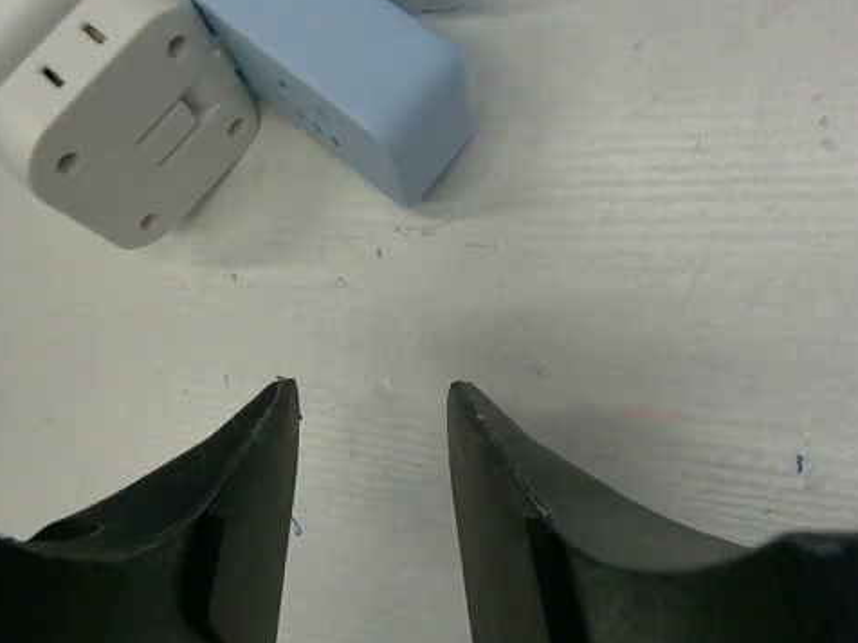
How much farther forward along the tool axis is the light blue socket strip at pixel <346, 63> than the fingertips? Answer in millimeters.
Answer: approximately 52 millimeters
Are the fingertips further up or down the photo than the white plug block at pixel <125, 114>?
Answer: down
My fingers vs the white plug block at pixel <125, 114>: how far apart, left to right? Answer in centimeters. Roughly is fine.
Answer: 6 centimeters left
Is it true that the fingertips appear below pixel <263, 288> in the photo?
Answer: yes
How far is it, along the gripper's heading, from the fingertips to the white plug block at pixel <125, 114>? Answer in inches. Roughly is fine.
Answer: approximately 2 inches
